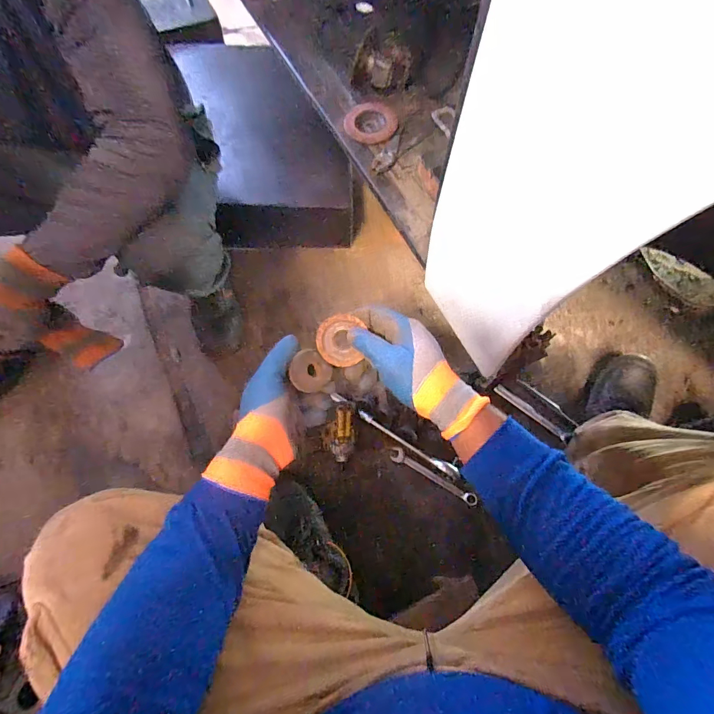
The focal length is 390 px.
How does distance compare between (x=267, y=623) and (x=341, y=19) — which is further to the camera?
(x=341, y=19)

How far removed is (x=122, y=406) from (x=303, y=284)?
1.568ft

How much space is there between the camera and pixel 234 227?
0.867 meters

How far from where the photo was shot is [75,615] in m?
0.326

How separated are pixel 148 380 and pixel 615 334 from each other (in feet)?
3.532

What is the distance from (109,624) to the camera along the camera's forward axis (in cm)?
28.7

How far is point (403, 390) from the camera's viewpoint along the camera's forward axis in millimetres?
373

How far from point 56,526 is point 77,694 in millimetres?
148

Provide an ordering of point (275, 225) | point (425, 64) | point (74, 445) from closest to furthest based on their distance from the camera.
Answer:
point (425, 64) → point (74, 445) → point (275, 225)

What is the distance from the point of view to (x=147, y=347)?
867 mm

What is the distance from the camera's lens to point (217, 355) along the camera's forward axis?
866 mm

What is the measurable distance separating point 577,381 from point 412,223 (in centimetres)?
55.0

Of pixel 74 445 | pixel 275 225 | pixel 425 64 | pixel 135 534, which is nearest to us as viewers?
pixel 135 534

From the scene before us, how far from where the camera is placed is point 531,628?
39.4 cm

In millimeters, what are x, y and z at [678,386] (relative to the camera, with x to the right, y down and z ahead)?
(716, 66, 865)

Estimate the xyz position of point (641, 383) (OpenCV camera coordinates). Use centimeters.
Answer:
(54.4, 5.0, 74.2)

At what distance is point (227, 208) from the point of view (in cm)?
84.5

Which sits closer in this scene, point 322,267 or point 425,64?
point 425,64

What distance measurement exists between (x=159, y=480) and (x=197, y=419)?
0.455 feet

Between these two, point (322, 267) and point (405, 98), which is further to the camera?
point (322, 267)

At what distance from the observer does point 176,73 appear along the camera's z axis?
0.655 m

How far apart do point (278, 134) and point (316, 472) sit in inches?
31.43

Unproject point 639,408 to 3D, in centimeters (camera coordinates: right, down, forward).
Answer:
(53.6, 9.8, 73.7)
